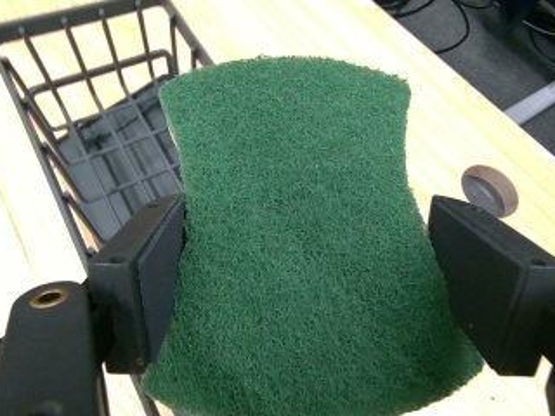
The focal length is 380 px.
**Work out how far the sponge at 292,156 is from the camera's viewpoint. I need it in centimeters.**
Approximately 9.1 centimeters.

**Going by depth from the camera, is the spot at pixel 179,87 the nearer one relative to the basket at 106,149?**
Yes

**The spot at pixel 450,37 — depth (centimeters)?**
142.9 centimeters.

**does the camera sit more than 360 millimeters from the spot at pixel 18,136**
No

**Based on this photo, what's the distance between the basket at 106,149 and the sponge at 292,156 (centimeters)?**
Looks like 17.0 centimeters.

